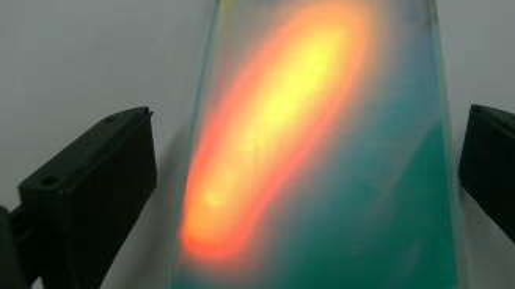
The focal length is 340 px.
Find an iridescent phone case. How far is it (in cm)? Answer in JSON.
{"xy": [317, 206], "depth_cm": 8.3}
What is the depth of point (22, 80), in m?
0.120
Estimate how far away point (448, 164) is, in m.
0.087
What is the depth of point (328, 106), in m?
0.108
